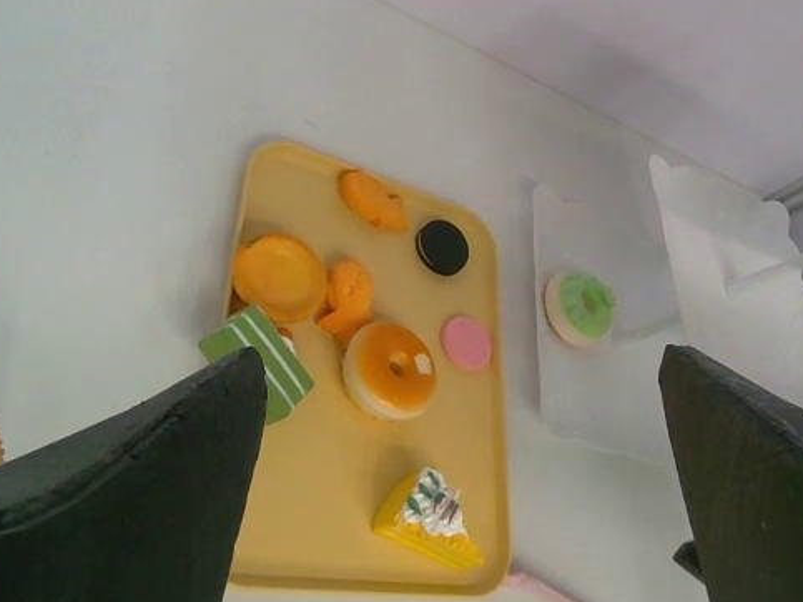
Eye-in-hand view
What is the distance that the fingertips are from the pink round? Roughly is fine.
416mm.
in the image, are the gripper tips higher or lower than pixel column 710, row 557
Higher.
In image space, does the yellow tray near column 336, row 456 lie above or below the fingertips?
Below.
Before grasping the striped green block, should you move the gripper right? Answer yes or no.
No.
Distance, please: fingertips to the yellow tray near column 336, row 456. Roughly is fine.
341mm.
